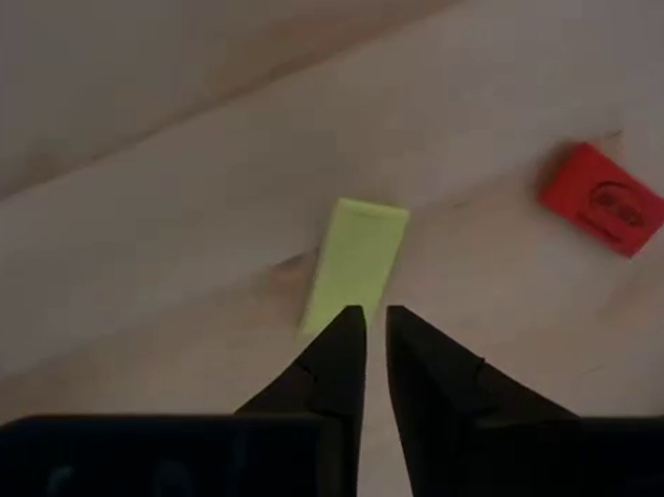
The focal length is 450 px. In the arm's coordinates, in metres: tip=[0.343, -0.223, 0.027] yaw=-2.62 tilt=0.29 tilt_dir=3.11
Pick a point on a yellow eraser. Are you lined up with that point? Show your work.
Yellow eraser: at (355, 263)
Where the gripper would land: (345, 260)
Error right in the picture: about 0.003 m
Error up in the picture: about -0.001 m
Picture right, in the arm's axes = (cos(yaw), sin(yaw)) = (cos(-2.62), sin(-2.62)) = (-0.867, -0.498)
Picture up, in the arm's axes = (-sin(yaw), cos(yaw)) = (0.498, -0.867)
Move = error right * picture right + error up * picture up = 0.003 * (-0.867, -0.498) + (-0.001) * (0.498, -0.867) = (-0.003, -0.001) m
Goal = tip + move = (0.343, -0.223) + (-0.003, -0.001) = (0.340, -0.224) m
Length of the move = sqrt((-0.003)^2 + (-0.001)^2) = 0.003 m
Lined up (within 0.02 m)? 0.003 < 0.02, so yes
